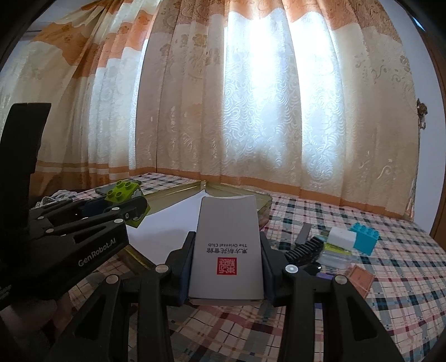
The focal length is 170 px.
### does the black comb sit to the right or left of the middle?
Right

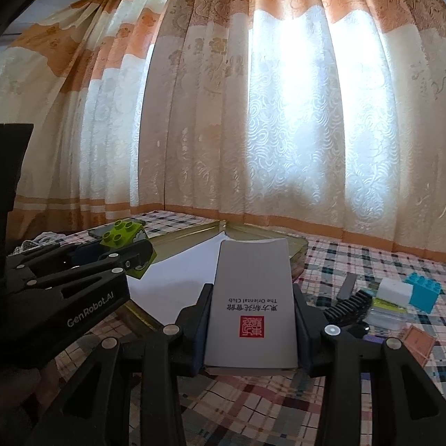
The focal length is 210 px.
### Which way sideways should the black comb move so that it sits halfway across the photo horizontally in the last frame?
Left

